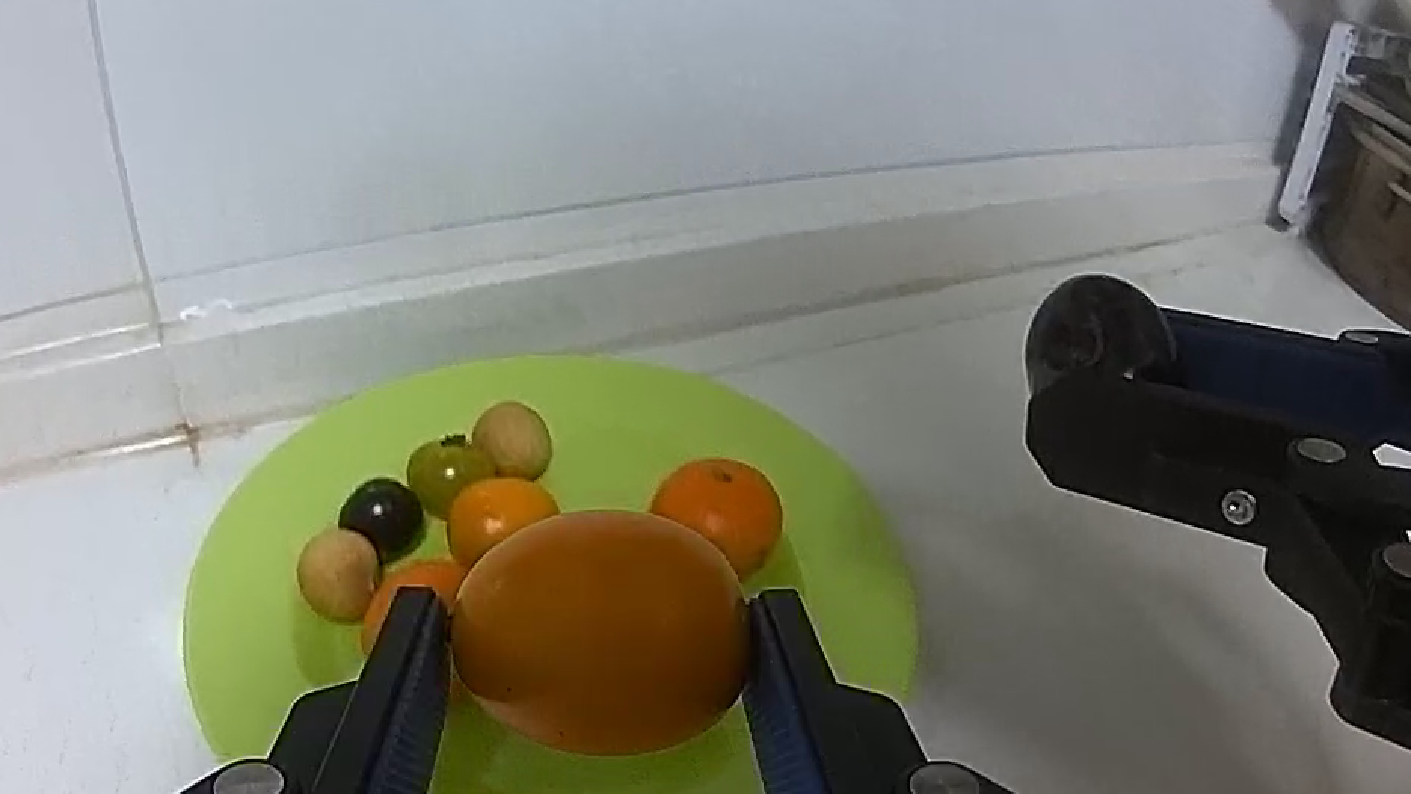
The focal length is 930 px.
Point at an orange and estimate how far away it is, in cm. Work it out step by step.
Pixel: (599, 633)
Endpoints: (453, 643), (746, 623)
Apparent size = sqrt((746 - 453)^2 + (643 - 623)^2) = 294 px
Physical size: about 3.6 cm
Depth = focal length * physical size / apparent size = 930 * 3.6 / 294 = 11.4 cm
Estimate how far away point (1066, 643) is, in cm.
26.6
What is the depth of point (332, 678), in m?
0.24
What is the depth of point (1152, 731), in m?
0.23
